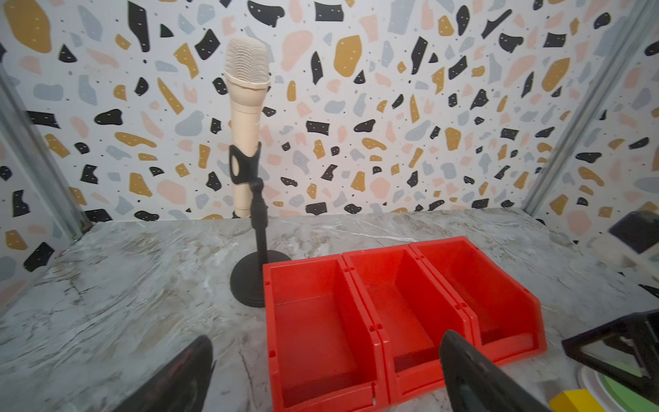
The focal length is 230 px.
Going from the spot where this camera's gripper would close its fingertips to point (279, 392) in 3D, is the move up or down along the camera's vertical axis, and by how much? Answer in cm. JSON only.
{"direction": "down", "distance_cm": 10.7}

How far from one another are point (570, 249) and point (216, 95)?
853 mm

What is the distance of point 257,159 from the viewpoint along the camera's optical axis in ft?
1.04

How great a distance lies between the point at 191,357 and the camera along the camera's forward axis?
0.265 ft

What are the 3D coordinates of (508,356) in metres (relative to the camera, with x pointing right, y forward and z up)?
(0.237, 0.297, -0.167)

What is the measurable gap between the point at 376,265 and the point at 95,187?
589 mm

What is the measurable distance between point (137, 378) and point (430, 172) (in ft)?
2.23

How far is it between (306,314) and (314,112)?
0.37m

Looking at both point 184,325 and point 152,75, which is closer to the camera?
point 184,325

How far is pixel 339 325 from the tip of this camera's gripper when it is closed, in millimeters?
277

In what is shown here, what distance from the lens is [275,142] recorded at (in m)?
0.51

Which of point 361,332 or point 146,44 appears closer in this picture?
point 361,332

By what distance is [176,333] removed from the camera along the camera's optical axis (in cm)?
32.5

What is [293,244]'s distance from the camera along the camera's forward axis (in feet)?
1.62

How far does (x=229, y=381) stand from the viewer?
283mm

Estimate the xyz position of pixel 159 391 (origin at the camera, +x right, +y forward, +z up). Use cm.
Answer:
(-4.8, 6.7, -4.7)

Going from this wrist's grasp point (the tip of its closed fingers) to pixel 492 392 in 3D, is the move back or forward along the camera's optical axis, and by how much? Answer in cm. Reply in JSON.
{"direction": "back", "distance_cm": 3.0}

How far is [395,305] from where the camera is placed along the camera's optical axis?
1.272 feet

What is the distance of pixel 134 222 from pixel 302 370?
18.95 inches

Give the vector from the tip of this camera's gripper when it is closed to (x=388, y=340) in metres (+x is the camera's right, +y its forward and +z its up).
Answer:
(0.071, 0.162, -0.076)

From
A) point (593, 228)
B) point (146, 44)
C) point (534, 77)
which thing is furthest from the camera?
point (593, 228)

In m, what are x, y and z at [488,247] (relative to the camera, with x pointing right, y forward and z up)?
(0.379, 0.534, -0.066)

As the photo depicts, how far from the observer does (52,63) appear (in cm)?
36.9

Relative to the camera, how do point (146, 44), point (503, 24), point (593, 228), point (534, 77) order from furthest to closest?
point (593, 228), point (534, 77), point (503, 24), point (146, 44)

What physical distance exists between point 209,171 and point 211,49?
218 mm

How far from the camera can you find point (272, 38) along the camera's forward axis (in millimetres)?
412
